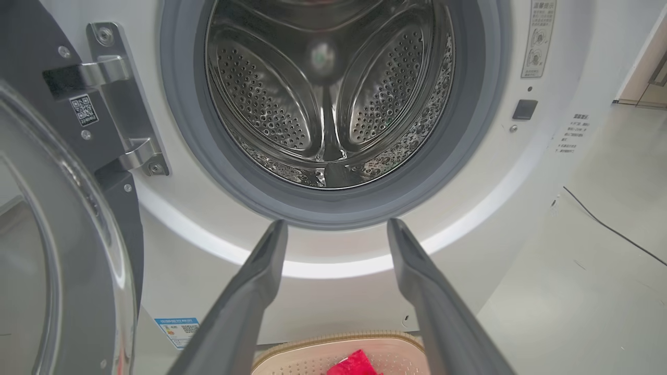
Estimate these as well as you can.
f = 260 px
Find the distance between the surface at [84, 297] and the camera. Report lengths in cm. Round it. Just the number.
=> 16
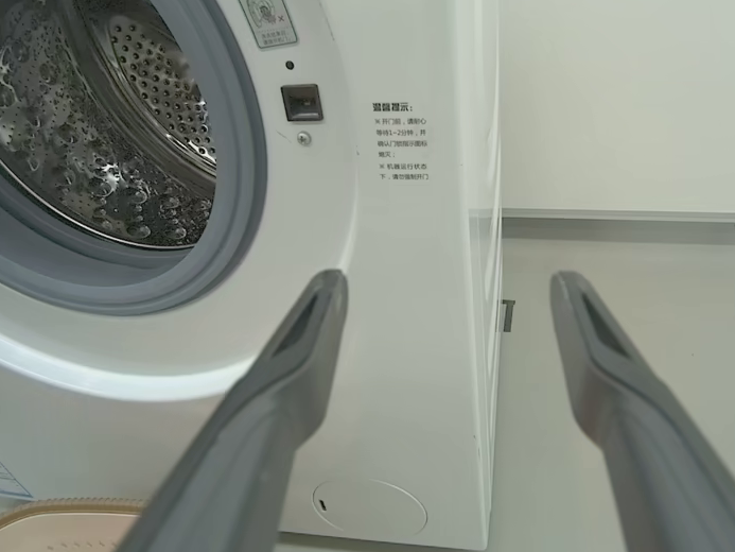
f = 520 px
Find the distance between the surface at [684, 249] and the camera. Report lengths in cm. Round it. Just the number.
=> 89
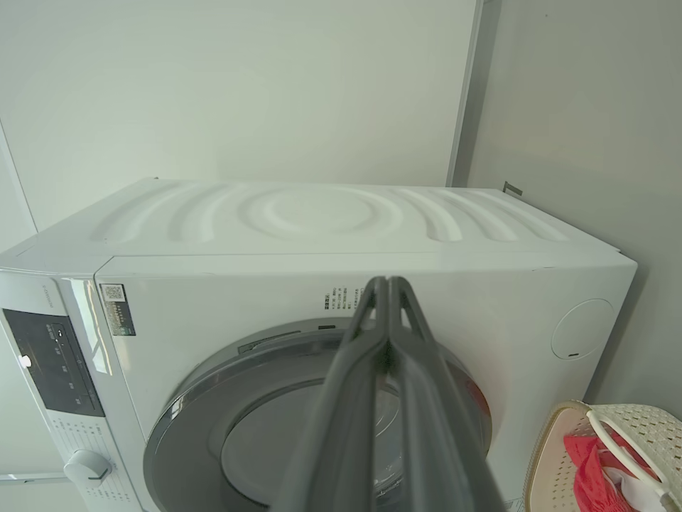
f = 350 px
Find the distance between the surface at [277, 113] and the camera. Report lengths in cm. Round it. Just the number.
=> 70
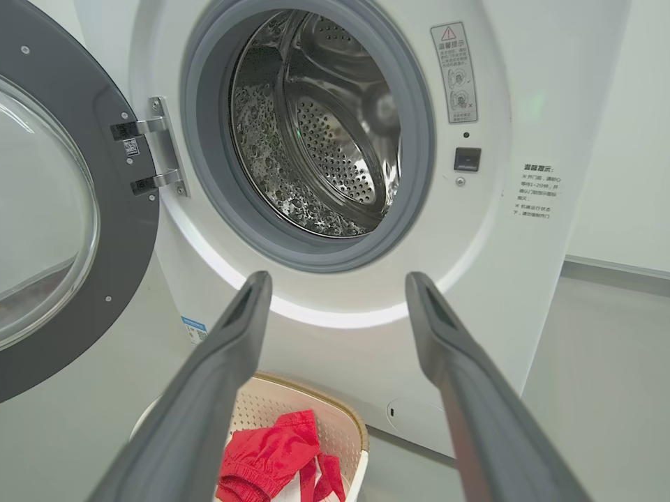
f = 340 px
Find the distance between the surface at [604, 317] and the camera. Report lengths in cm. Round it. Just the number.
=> 77
